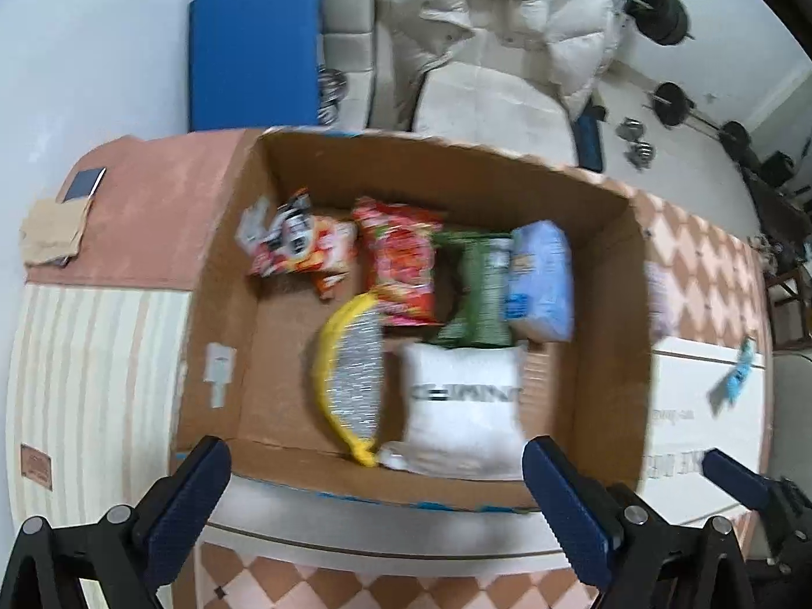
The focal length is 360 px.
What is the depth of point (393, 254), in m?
0.296
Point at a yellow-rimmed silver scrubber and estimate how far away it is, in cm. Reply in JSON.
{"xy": [351, 376], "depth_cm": 26.8}
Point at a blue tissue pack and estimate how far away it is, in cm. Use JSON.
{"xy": [541, 282], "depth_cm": 27.3}
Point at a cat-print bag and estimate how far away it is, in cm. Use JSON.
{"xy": [296, 242], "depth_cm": 27.7}
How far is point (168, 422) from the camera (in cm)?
31.1
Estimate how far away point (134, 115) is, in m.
0.478
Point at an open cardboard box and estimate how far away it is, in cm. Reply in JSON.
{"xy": [612, 311], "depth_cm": 27.4}
